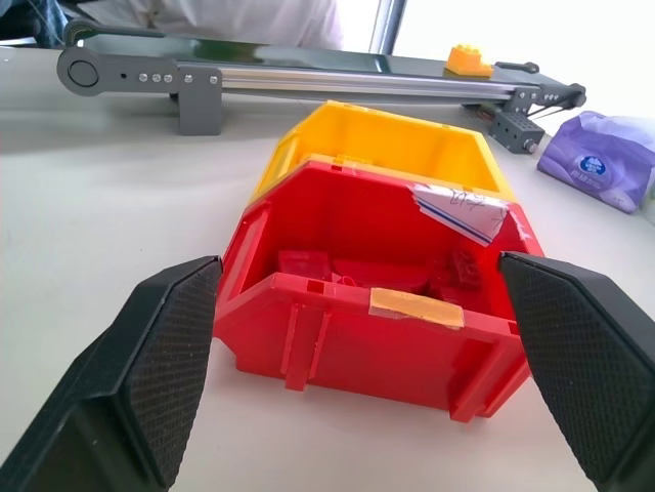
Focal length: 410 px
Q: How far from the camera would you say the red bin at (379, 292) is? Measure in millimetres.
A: It's 163 millimetres away.
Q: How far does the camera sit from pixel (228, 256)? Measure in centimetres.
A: Close to 23.3 centimetres.
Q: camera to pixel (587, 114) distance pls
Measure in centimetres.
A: That's 49.2 centimetres.
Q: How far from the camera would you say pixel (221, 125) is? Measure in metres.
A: Estimated at 0.421 metres.
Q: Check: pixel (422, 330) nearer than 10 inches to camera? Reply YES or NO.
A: YES.
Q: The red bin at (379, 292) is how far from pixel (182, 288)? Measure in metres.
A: Straight line: 0.099 metres.
